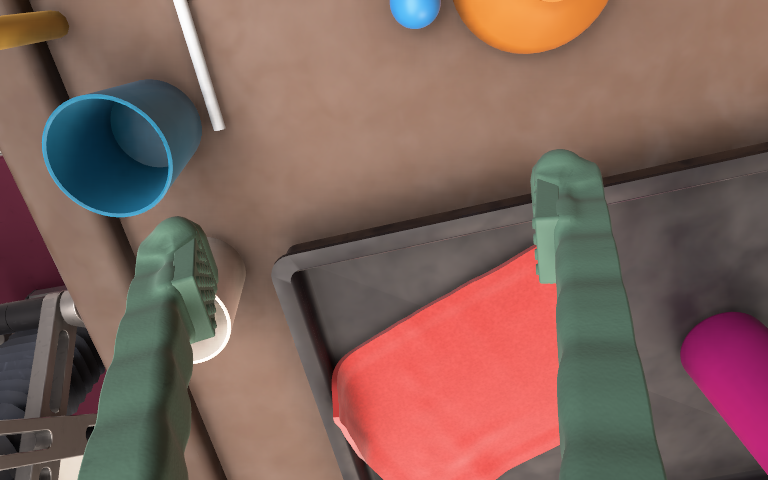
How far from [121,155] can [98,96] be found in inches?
3.32

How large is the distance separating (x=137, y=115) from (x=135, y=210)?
0.261 ft

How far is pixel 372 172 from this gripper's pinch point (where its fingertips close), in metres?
0.221

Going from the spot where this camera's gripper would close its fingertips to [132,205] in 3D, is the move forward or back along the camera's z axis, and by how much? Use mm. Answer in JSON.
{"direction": "forward", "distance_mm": 152}

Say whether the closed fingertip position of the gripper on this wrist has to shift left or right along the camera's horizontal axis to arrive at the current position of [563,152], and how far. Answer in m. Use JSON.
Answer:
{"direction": "right", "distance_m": 0.054}

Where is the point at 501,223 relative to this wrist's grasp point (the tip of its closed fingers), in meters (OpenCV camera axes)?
(0.081, -0.005, 0.197)

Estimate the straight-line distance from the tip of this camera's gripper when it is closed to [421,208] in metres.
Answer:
0.232

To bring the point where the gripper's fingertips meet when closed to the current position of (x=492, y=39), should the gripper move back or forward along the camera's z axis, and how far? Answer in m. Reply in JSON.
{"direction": "forward", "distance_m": 0.166}

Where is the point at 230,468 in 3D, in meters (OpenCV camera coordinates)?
(-0.137, 0.203, 0.505)

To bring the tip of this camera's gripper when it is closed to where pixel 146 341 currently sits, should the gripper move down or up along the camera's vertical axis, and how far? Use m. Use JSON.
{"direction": "down", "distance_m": 0.027}

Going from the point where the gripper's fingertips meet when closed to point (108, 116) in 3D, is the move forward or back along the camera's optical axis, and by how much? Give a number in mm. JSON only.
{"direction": "forward", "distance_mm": 186}

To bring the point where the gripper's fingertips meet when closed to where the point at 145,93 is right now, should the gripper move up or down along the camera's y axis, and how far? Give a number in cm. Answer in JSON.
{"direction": "up", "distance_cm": 7.6}

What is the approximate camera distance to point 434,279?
16.46 inches

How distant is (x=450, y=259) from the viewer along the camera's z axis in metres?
0.411

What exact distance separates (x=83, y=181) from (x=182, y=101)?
0.075 metres

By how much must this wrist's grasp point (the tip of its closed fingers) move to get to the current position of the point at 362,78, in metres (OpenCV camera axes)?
(-0.009, -0.097, 0.191)

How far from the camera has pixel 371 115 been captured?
0.374m

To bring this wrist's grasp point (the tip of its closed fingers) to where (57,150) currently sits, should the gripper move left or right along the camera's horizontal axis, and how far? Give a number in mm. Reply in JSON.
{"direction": "left", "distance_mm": 174}

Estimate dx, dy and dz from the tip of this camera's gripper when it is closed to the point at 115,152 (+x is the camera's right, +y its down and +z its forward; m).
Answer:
(-0.168, -0.050, 0.190)

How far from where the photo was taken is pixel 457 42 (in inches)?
14.01
